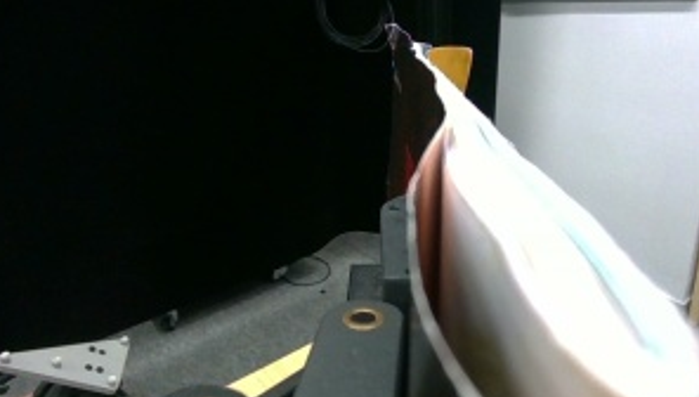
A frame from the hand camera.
Quick check: how far is point x=608, y=53 from point x=629, y=166?
Options: 0.2 m | 0.3 m
Answer:
0.3 m
Okay, how far behind point x=15, y=168 does point x=225, y=280 sit?
Options: 0.7 m | 0.4 m
Answer:
0.4 m
What's the camera's distance to point x=608, y=53?
Options: 3.5 m | 2.2 m | 1.4 m
Answer:
1.4 m
More than 2 m between the camera and point x=629, y=166?
Options: Yes | No
Answer:
No
What's the camera depth reading for point x=532, y=102?
Options: 1.6 m | 0.8 m
Answer:
1.6 m
How far off is point x=615, y=154 from whoever took this picture?
Options: 1.4 m | 0.7 m
Answer:
1.4 m
